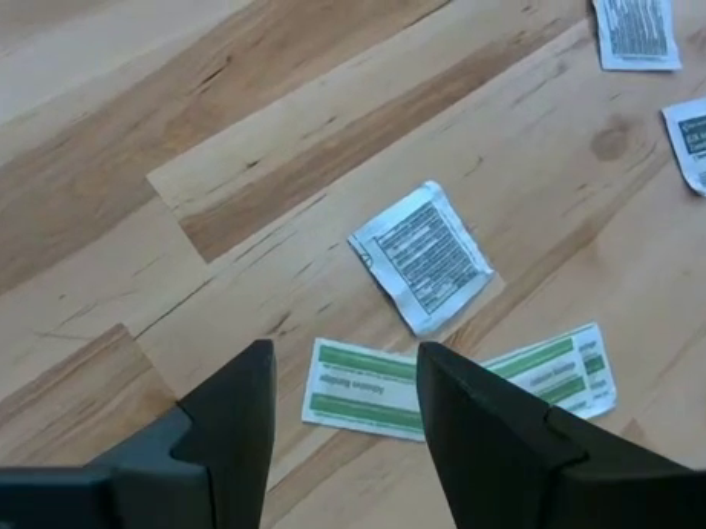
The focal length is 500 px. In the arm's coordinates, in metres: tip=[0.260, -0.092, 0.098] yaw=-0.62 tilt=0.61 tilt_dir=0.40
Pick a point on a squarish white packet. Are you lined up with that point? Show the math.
Squarish white packet: at (421, 253)
Spot straight below the gripper: (249, 365)
Offset right in the image ≈ 0.076 m
Offset up in the image ≈ 0.050 m
Image right, in the arm's axes = (cos(yaw), sin(yaw)) = (cos(-0.62), sin(-0.62)) = (0.814, -0.581)
Image up, in the arm's axes = (-sin(yaw), cos(yaw)) = (0.581, 0.814)
Move = offset right × image right + offset up × image up = 0.076 × (0.814, -0.581) + 0.050 × (0.581, 0.814) = (0.091, -0.003) m
Goal = tip + move = (0.260, -0.092) + (0.091, -0.003) = (0.351, -0.095) m
Distance to move = √(0.091² + (-0.003)²) = 0.091 m
Lined up (within 0.02 m)? 0.091 ≥ 0.02, so no
